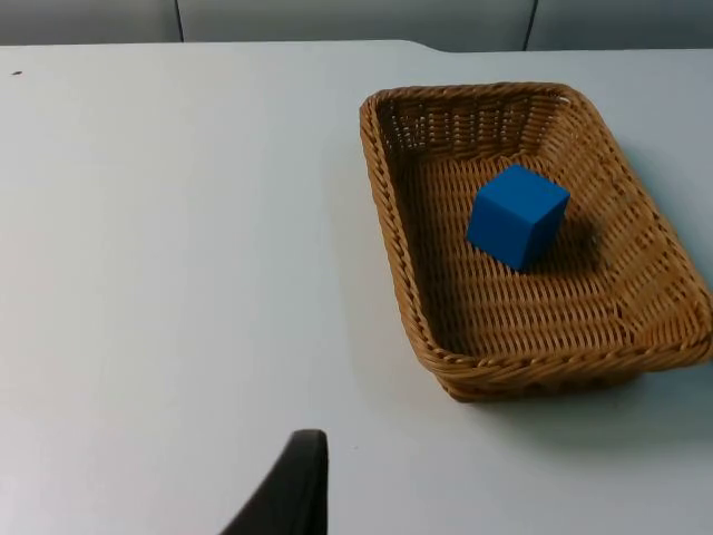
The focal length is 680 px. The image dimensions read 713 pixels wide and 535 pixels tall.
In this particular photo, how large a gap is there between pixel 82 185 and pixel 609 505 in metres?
0.482

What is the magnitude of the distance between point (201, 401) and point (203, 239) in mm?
154

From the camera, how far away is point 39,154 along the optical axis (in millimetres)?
622

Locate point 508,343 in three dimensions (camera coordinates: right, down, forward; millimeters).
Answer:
(105, 45, 485)

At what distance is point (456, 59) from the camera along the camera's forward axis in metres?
0.755

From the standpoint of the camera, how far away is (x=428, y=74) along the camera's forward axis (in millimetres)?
733

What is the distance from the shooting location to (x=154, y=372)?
0.471 m

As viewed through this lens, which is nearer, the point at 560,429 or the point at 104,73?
the point at 560,429

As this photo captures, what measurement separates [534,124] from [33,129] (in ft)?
1.516

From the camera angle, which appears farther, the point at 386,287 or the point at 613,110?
the point at 613,110

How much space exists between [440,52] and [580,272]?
0.348 m

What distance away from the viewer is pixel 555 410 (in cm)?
46.2

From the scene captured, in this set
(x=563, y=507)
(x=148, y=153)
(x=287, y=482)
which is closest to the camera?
(x=287, y=482)

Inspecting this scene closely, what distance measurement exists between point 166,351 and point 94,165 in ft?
0.741

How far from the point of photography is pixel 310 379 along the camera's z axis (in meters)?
0.471

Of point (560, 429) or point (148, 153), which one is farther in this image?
point (148, 153)

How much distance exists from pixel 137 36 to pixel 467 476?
2.143 feet

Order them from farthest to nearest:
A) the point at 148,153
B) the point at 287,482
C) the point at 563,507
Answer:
1. the point at 148,153
2. the point at 563,507
3. the point at 287,482

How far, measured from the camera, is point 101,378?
0.467 m

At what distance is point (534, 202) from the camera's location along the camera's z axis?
1.654 feet

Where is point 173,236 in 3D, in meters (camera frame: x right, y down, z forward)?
(-0.153, -0.035, 0.558)

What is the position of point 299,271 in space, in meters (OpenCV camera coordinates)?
(-0.049, -0.007, 0.537)

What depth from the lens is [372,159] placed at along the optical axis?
53.2 centimetres
